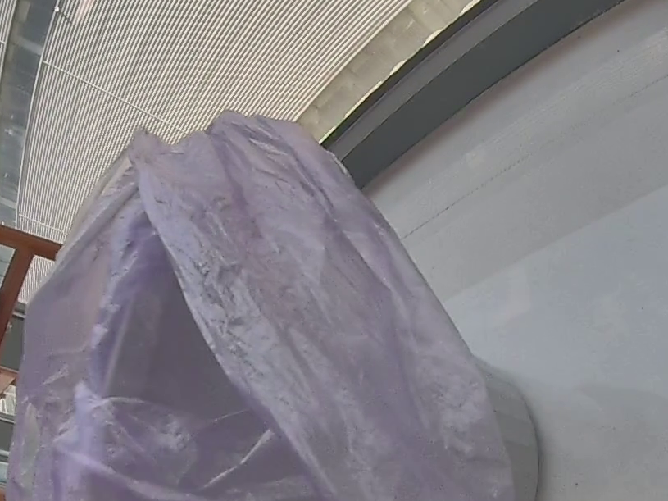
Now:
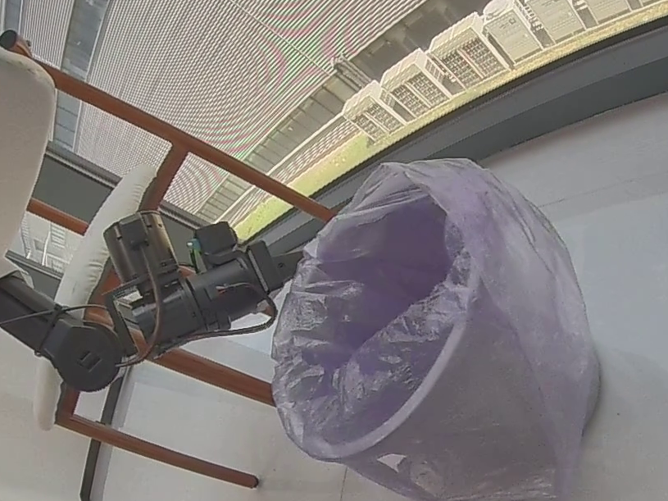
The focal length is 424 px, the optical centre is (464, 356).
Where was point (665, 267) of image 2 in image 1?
[596, 249]
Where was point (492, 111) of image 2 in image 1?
[357, 133]
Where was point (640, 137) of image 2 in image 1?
[529, 105]
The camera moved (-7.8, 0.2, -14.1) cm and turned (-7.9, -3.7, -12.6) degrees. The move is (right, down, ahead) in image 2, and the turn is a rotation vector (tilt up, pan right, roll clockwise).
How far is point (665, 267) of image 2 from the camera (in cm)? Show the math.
Match in image 1: (596, 249)
Lens distortion: too large to triangulate
Depth by eye ≈ 41.2 cm
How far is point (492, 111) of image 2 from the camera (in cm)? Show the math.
Match in image 1: (357, 133)
Lens distortion: too large to triangulate
Depth by eye ≈ 61.7 cm
